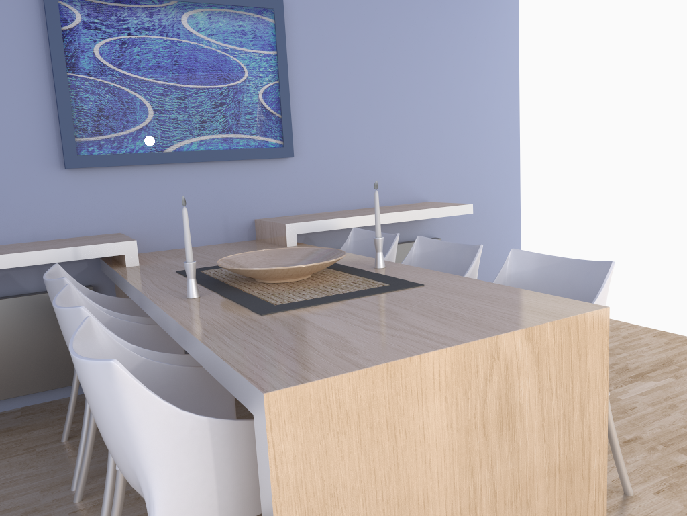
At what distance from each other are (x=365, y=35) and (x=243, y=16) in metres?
0.84

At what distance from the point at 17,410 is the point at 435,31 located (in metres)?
3.40

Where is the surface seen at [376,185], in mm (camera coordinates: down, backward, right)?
(-287, -2344, 131)

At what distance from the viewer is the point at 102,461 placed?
242 cm

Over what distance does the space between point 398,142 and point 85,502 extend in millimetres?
2810

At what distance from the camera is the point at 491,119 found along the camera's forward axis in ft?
14.3

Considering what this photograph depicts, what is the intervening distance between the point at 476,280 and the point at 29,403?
2411 millimetres

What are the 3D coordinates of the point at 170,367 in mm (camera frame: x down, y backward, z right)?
(301, -1645, -478)

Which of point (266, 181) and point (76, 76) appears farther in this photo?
point (266, 181)

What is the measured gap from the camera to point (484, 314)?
5.28ft

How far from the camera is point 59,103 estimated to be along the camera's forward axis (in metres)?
2.92

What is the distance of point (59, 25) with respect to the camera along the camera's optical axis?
114 inches

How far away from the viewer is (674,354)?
10.8 feet

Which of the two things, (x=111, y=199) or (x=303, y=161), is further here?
(x=303, y=161)

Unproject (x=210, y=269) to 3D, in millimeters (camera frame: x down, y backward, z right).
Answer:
(51, -2572, -573)

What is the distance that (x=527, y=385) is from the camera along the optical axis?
4.88ft

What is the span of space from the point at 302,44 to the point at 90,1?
1.19 meters

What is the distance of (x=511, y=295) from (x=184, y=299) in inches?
41.9

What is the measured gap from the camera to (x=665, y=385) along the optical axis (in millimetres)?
2858

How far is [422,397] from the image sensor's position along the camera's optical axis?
1.33 meters

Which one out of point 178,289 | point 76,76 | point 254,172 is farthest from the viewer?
point 254,172

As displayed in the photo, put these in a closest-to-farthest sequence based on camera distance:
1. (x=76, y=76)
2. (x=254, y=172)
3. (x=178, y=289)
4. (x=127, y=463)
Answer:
(x=127, y=463) < (x=178, y=289) < (x=76, y=76) < (x=254, y=172)

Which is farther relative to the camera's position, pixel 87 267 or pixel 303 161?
pixel 303 161
